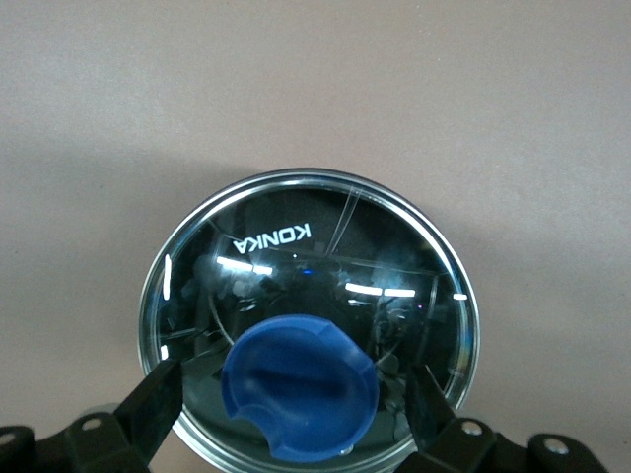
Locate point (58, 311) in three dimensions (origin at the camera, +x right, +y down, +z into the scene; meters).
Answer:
(-0.196, 0.054, 0.285)

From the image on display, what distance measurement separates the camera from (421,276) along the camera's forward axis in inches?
7.75

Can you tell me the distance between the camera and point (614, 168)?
0.258 m

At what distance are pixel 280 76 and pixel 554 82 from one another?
0.181 m

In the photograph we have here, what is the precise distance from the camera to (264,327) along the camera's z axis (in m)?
0.142

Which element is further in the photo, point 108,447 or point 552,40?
point 552,40

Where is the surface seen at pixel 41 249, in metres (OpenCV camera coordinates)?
(-0.203, 0.007, 0.278)

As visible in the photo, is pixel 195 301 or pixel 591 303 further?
pixel 591 303

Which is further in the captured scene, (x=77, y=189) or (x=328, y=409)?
(x=77, y=189)

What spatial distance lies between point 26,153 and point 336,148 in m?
0.219

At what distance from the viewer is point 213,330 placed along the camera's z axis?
211 millimetres

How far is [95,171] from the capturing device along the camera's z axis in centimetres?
26.8

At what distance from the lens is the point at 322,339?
0.473 feet

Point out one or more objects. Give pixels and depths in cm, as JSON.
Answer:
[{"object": "blue knob", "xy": [299, 390], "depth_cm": 14.8}]

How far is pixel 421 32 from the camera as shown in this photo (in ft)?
0.812

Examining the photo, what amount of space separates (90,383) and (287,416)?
0.224 m

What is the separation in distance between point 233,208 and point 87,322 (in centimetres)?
18.0

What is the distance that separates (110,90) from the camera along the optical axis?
25.9cm
